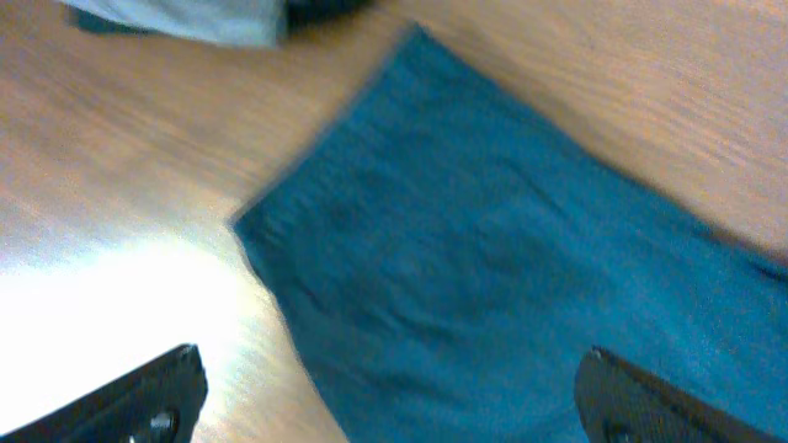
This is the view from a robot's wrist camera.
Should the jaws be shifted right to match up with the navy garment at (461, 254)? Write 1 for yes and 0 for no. 1
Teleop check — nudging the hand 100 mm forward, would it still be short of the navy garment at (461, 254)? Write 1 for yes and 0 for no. 1
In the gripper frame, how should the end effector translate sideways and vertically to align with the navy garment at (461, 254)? right by 50 mm / down by 73 mm
